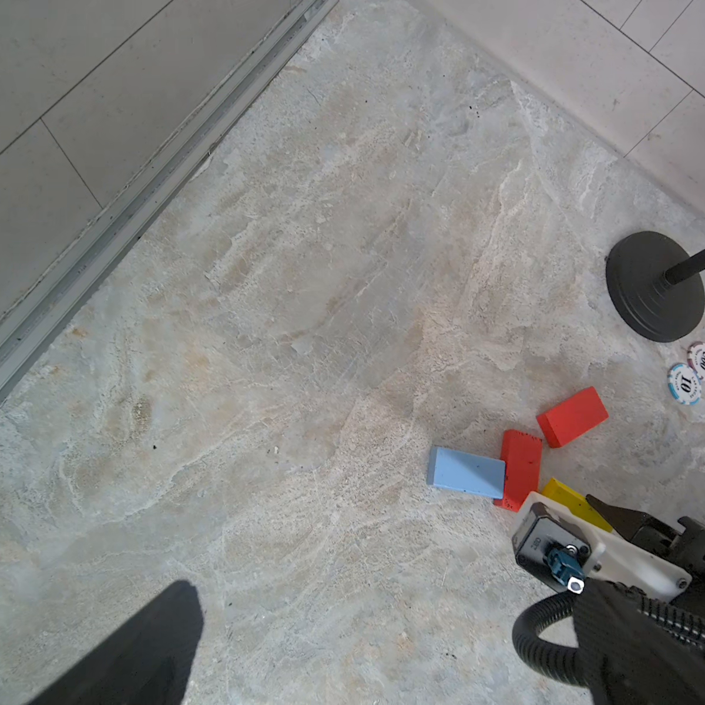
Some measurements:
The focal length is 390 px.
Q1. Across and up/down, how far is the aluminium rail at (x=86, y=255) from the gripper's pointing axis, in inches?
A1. Left 9.3 inches / up 1.0 inches.

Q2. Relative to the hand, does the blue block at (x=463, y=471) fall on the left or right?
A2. Right.

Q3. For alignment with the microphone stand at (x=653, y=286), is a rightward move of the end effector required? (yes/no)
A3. Yes.

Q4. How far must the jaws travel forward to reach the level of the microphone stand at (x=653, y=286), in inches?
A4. 12.7 inches.

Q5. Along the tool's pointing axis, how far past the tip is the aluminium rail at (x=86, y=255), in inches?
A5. 9.8 inches.

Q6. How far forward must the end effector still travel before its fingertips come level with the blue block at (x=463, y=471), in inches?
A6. 6.8 inches.

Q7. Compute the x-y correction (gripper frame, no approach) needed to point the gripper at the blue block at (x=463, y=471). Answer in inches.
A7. Right 2.2 inches / down 4.5 inches.

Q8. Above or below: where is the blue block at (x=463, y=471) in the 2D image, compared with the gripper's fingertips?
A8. Above.

